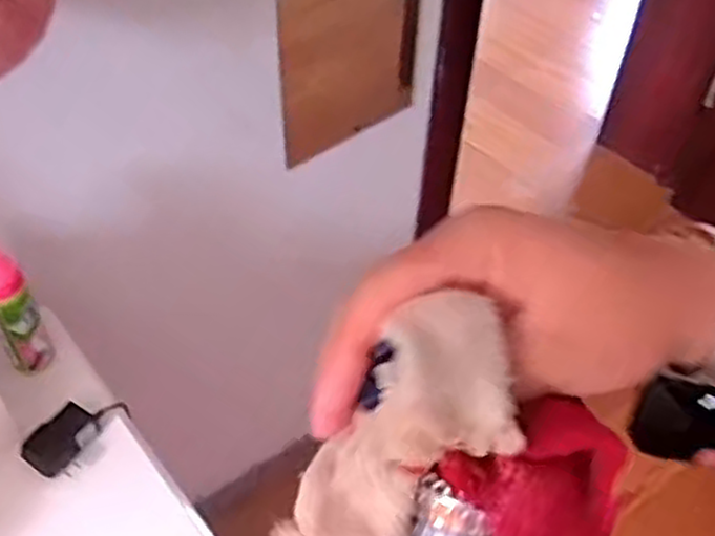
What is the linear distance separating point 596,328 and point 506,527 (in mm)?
76

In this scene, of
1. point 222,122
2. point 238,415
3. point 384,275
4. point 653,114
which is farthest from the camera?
point 653,114

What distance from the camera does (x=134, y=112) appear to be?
81.5 centimetres

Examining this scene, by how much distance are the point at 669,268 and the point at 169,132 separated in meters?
0.652

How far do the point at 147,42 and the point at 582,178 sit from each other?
1.037m

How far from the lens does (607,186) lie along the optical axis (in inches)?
62.22

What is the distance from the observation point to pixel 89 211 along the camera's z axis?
0.833 m

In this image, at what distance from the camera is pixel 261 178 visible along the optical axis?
94.1cm

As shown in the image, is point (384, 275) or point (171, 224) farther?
point (171, 224)

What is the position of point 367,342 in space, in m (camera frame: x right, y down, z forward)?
(0.003, 0.025, 0.274)

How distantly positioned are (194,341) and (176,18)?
0.378 meters

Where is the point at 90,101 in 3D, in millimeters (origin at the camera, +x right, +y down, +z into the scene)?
(-261, -164, 779)

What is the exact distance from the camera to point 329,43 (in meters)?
1.740

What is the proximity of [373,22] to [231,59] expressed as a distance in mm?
966

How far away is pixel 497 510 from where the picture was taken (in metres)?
0.256

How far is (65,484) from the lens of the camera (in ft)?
2.260

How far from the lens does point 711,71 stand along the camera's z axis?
1.378 m

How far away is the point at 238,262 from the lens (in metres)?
0.970

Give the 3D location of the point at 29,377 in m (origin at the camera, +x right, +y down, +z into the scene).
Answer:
(-0.319, 0.106, 0.759)

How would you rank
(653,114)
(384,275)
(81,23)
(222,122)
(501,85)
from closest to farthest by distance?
(384,275)
(81,23)
(222,122)
(653,114)
(501,85)

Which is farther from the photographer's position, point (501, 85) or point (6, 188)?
point (501, 85)

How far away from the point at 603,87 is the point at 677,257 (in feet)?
4.823

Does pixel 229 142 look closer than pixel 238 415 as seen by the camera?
Yes
